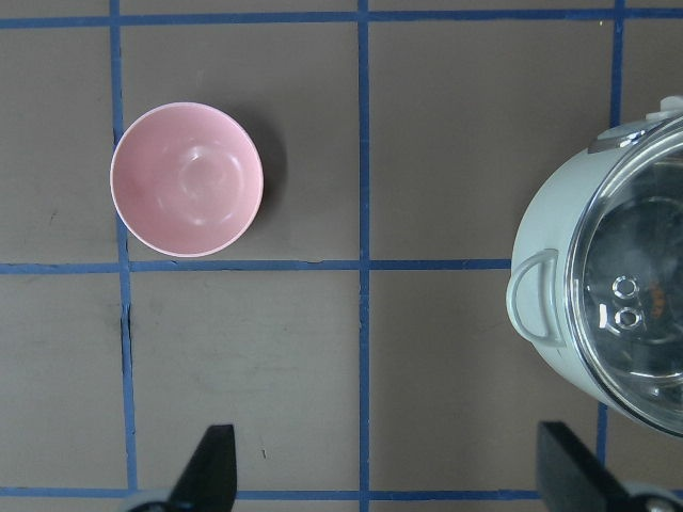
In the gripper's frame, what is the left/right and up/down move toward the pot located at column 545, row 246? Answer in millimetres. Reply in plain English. Aligning the claw with the pot located at column 545, row 246 in gripper coordinates takes 145 millimetres to the right and 42 millimetres up.
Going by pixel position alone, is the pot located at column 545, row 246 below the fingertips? No.
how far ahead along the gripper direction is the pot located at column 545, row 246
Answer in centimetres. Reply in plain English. Ignoring sideways offset, the pot located at column 545, row 246 is ahead of the fingertips along the tool axis by 23.2 centimetres.
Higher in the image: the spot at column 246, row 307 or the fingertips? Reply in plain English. In the image, the spot at column 246, row 307 appears higher than the fingertips.
